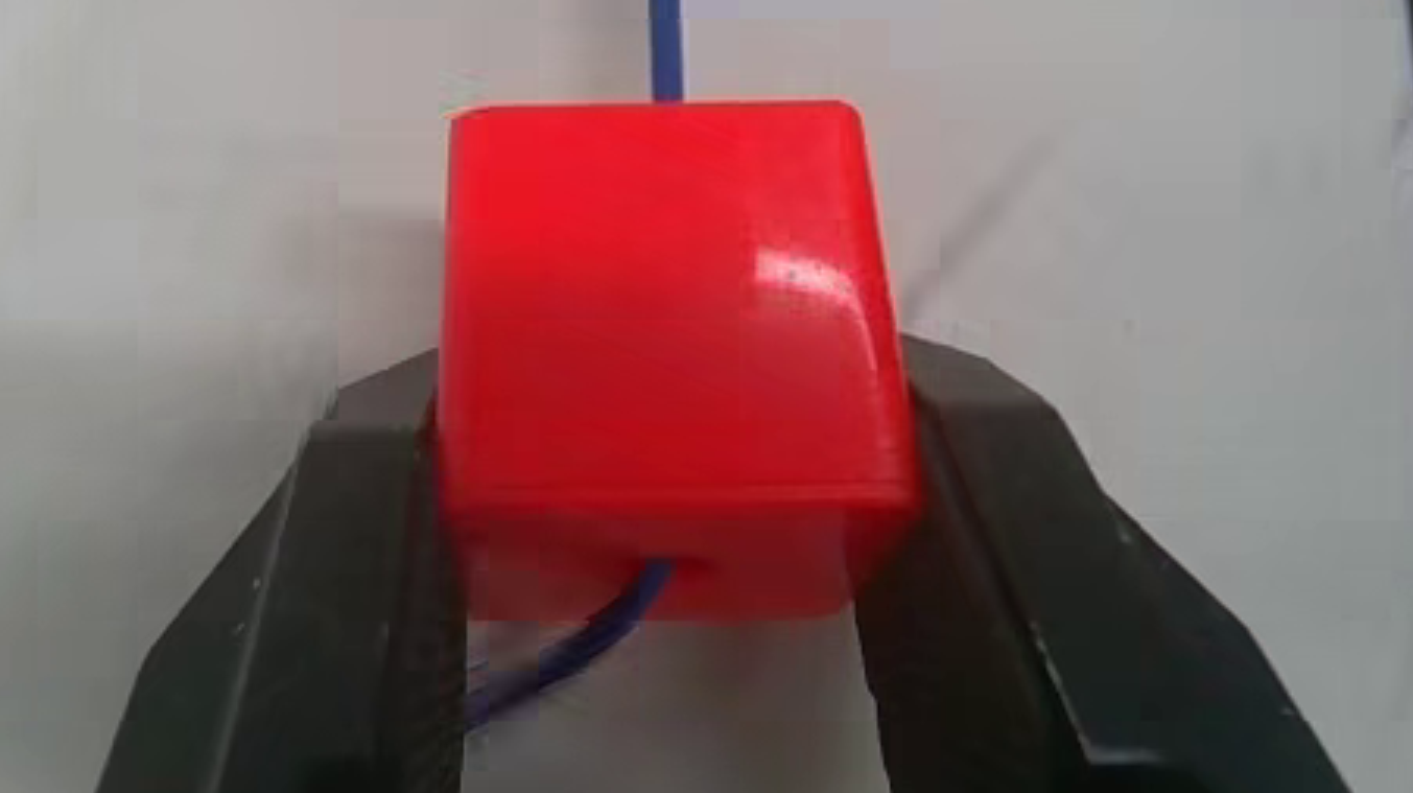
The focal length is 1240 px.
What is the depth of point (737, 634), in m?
0.093
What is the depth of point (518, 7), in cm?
11.9
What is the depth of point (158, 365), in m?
0.110
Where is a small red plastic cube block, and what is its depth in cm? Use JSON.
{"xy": [675, 380], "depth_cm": 7.8}
